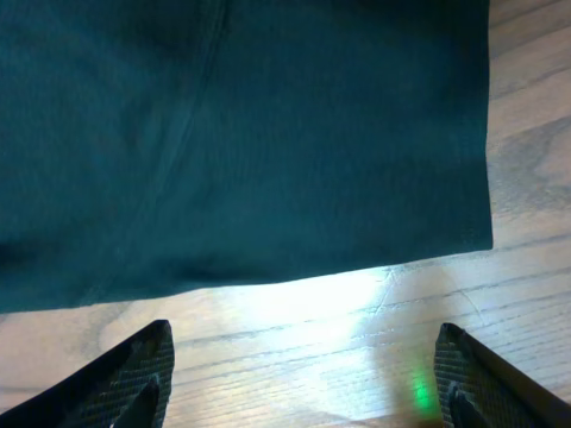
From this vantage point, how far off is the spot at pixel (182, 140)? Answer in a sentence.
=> The camera sees the spot at pixel (182, 140) at a depth of 14.9 cm.
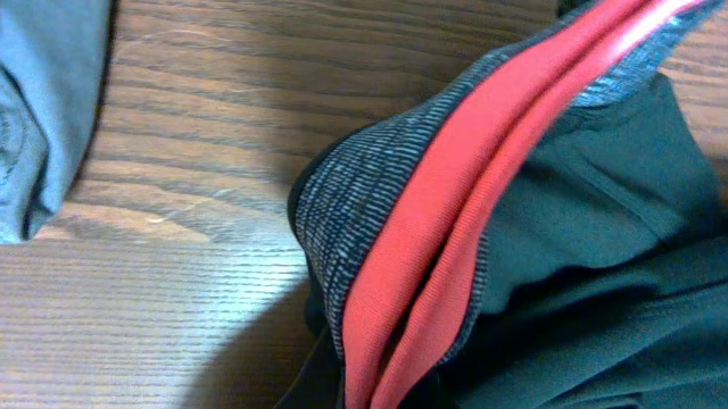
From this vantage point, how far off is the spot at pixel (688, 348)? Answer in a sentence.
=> The camera sees the spot at pixel (688, 348) at a depth of 19.5 cm.
